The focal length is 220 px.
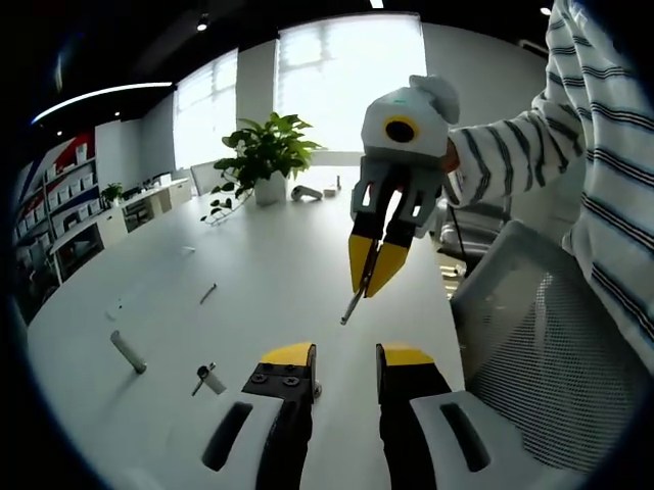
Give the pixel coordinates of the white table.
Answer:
(266, 254)

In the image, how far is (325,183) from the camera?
1120mm

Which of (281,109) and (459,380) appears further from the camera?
(281,109)

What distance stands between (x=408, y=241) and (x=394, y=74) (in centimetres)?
249.6

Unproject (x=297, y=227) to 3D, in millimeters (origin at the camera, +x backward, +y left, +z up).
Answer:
(-577, 119, 60)

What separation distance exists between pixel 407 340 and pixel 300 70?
2.84 m

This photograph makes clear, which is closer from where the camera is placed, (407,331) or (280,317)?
(407,331)

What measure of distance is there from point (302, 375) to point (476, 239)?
52.02 inches

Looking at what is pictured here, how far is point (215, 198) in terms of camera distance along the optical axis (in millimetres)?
966

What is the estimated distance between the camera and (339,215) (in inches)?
25.66

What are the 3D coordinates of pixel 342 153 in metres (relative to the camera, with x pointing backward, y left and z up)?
(-2.253, -0.015, 1.073)

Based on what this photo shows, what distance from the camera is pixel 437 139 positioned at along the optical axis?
0.476ft

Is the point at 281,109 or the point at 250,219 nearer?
the point at 250,219

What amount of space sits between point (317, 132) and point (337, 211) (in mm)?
1983

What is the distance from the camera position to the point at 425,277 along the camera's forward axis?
36.5cm

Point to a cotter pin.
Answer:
[351, 309]

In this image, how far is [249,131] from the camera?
658 millimetres

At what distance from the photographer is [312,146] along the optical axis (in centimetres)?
71.1

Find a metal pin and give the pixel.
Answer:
(128, 350)

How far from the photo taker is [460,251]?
1.01 meters
